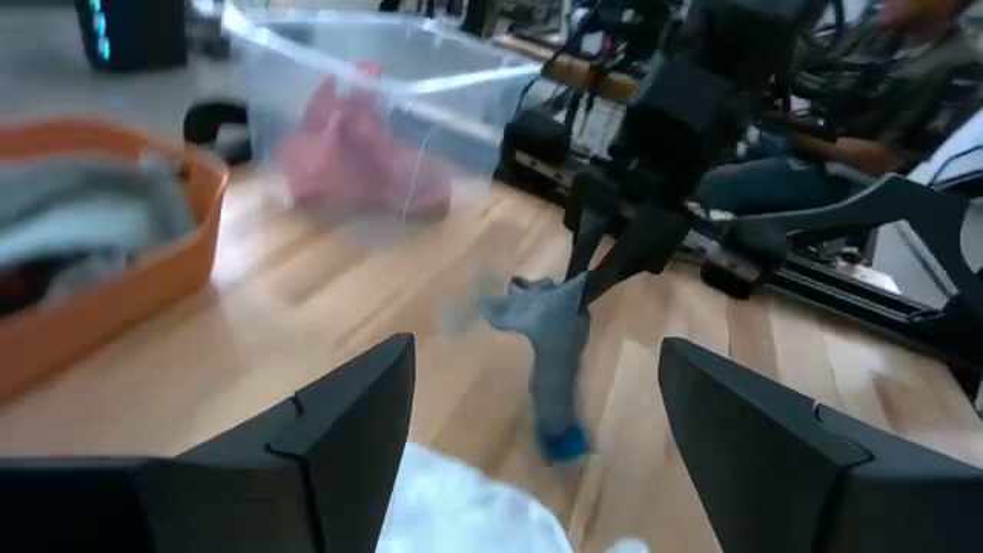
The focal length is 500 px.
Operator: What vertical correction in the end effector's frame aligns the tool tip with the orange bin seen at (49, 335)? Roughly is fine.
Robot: 6 cm down.
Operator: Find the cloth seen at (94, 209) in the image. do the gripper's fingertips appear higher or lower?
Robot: Lower.
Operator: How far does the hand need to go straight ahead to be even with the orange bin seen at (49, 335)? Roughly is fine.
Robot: Approx. 13 cm.
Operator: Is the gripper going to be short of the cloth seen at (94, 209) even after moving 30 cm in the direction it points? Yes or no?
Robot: No.
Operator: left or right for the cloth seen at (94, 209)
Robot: Left.
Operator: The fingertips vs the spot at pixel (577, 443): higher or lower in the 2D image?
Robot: Higher.
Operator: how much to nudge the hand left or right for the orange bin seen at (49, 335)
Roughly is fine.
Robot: 24 cm left.
